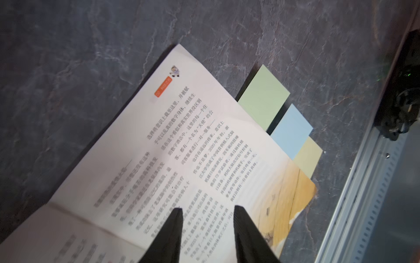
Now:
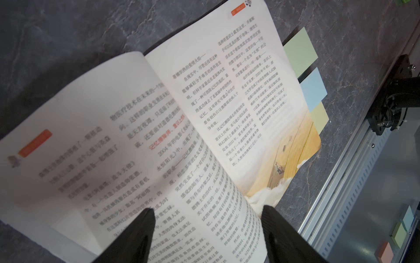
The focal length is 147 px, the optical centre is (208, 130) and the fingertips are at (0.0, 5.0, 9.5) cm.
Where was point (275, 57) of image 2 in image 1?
[229, 121]
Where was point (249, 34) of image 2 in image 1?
[187, 109]
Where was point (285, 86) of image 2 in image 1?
[251, 146]
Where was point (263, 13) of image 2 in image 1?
[198, 76]
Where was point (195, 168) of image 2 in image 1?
out of view
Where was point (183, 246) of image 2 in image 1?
out of view
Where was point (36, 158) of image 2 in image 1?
out of view
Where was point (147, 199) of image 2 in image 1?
out of view
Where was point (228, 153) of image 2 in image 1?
[193, 254]
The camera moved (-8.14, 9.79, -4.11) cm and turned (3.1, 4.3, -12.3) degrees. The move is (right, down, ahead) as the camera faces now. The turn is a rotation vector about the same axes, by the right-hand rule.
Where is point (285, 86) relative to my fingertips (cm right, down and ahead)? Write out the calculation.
In image 1: (251, 146)
Lens distortion: small
Corrected for the turn = (251, 146) rotated by (-3.1, -4.3, 12.3) degrees = (234, 161)
Disparity in y = 161 − 86 = 75 px
Pixels from centre = 161 − 130 = 31 px
Depth = (focal length × move down − pixels from centre × move ahead) / disparity = (147 × 9.79 − 31 × (-4.11)) / 75 = (1439.13 − (-127.41)) / 75 = 1566.54 / 75 = 20.9 cm
Right of the camera ≈ 10.9 cm
Down from the camera ≈ -5.8 cm
From the fingertips = (right, down, depth) − fingertips = (10.9, -5.8, 20.9) − (0.0, 5.0, 9.5) = (10.9, -10.8, 11.4) cm
Is that point where the fingertips would close? no
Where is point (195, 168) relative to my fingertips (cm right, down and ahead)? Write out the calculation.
In image 1: out of view, so can't triangulate
Estimated depth ≈ 14.4 cm
Right of the camera ≈ -1.3 cm
Down from the camera ≈ 3.5 cm
From the fingertips = (right, down, depth) − fingertips = (-1.3, 3.5, 14.4) − (0.0, 5.0, 9.5) = (-1.3, -1.5, 4.9) cm
Is that point where the fingertips would close? no
